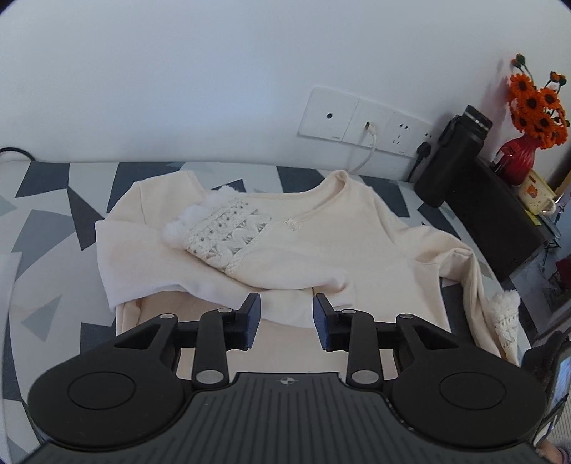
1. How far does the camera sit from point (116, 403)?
It's roughly 1.7 inches from the lens.
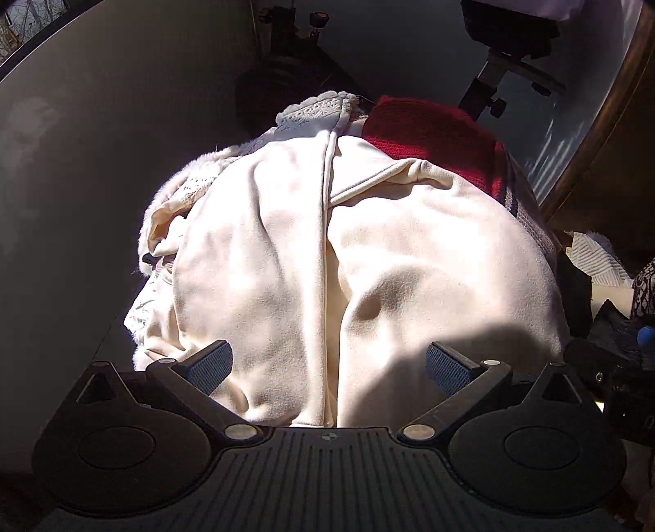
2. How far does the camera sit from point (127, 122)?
It's roughly 29.0 inches from the lens.
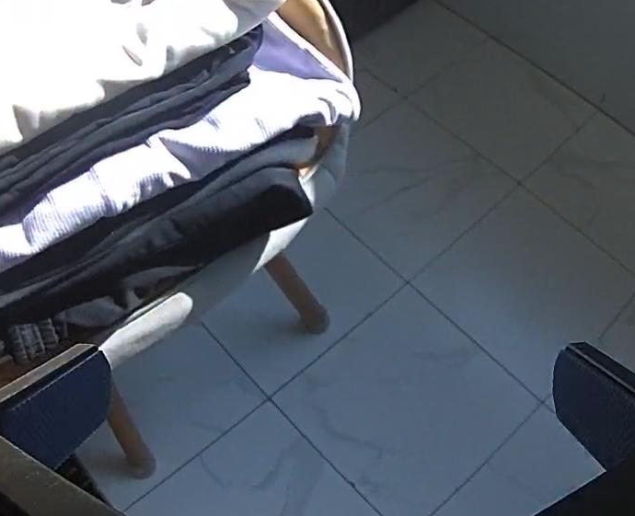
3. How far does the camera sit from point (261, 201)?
It's roughly 24.4 inches from the lens.
